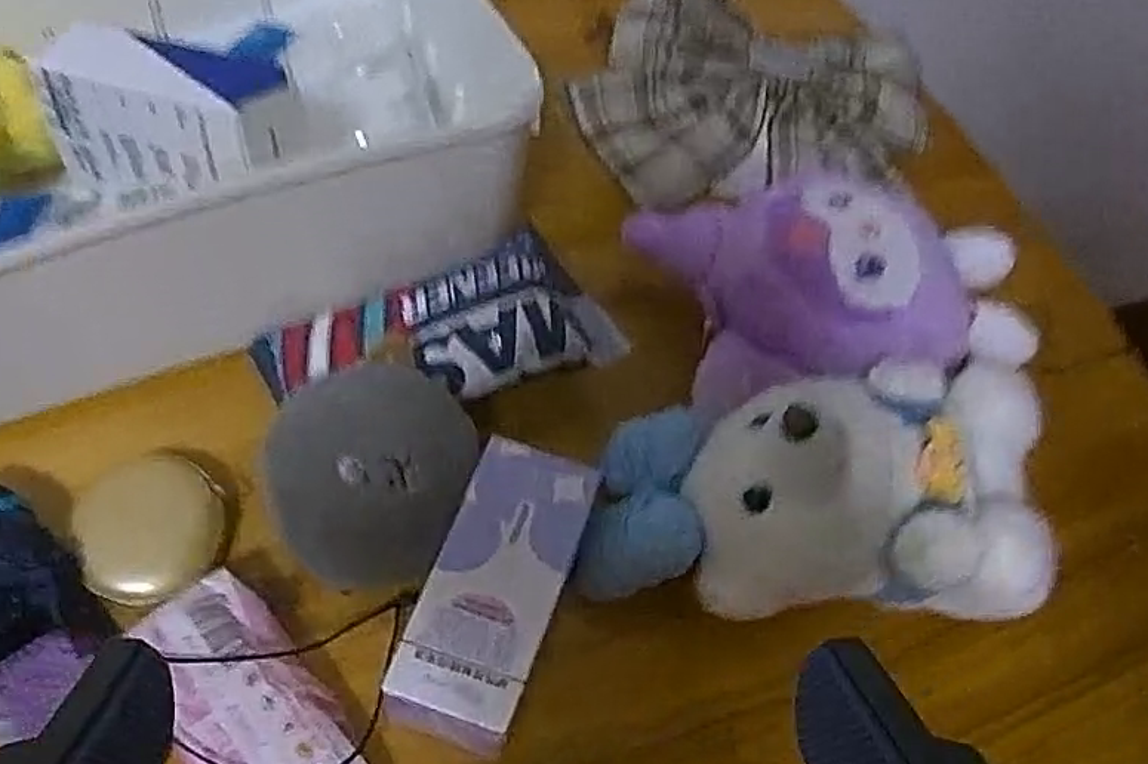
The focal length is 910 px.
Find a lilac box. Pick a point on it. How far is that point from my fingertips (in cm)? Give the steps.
Where the fingertips would meet: pixel (467, 641), depth ≈ 13.1 cm
Lilac box: pixel (496, 601), depth ≈ 23.8 cm
Forward = object depth − fingertip depth = 23.8 − 13.1 = 10.7 cm
Right of the fingertips ≈ 0.8 cm
Down from the fingertips ≈ 1.8 cm
Distance = √(forward² + right² + down²) = √(10.7² + 0.8² + 1.8²) = 10.9 cm
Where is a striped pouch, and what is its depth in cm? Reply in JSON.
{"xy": [456, 329], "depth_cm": 29.0}
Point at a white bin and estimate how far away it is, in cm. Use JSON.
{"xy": [163, 304], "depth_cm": 28.2}
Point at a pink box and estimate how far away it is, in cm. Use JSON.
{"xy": [264, 726], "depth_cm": 23.0}
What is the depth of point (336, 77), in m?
0.41
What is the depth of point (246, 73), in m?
0.30
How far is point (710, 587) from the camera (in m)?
0.25
